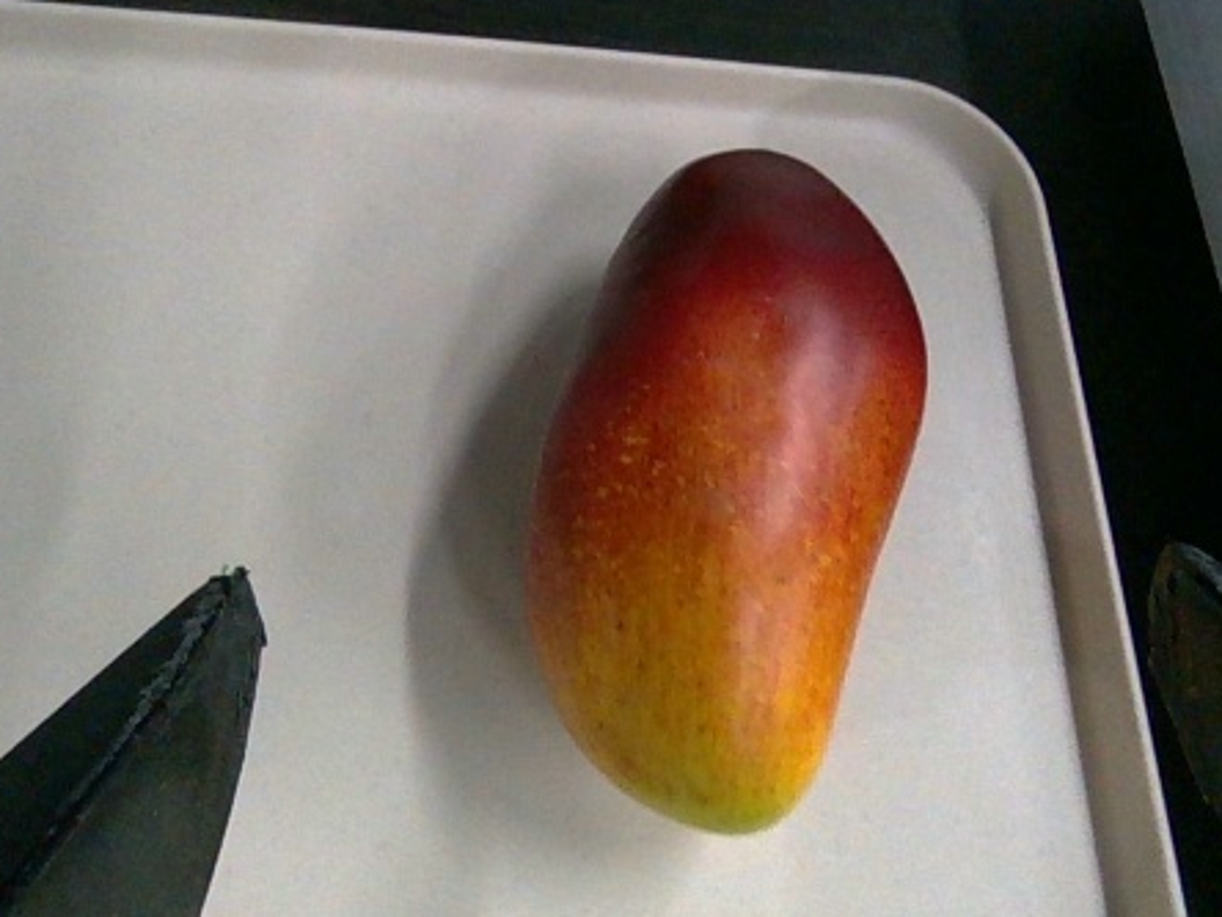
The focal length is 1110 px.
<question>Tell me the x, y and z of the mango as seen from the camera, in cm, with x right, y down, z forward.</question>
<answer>(2.0, 1.6, 17.1)</answer>
